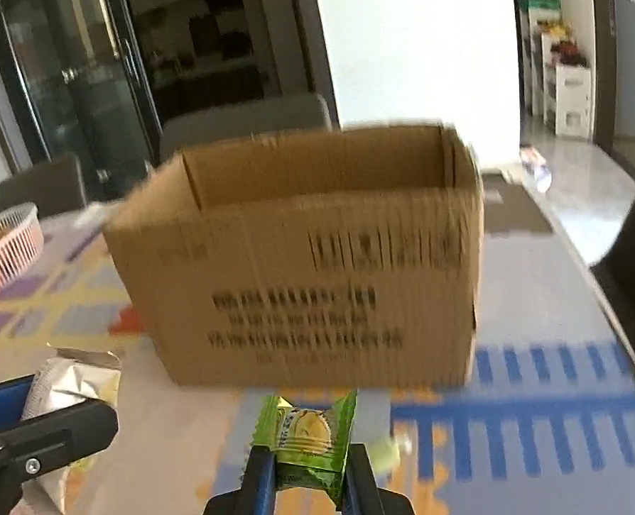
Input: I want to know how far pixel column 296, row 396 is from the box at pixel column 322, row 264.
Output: about 11.7 centimeters
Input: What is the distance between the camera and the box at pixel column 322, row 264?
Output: about 24.4 centimeters
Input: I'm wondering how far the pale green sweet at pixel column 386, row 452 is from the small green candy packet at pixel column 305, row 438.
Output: about 16.1 centimeters
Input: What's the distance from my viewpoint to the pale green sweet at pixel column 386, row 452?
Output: about 24.4 centimeters
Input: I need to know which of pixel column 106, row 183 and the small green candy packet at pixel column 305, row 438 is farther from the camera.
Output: pixel column 106, row 183
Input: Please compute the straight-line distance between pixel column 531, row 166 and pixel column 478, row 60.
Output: about 81.2 centimeters
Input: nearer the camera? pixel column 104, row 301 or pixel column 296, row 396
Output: pixel column 296, row 396
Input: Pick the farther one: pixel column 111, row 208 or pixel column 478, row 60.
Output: pixel column 478, row 60
